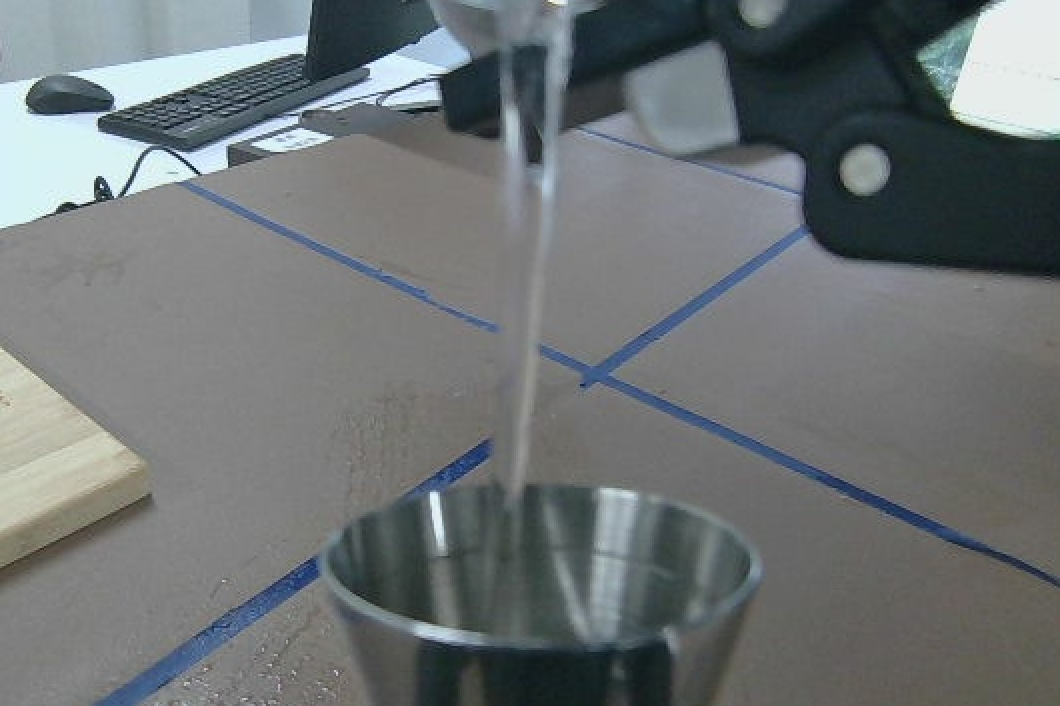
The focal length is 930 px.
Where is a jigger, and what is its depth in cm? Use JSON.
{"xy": [541, 679], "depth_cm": 9.0}
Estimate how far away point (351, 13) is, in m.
0.925
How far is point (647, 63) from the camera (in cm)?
11.3
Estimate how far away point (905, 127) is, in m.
0.098
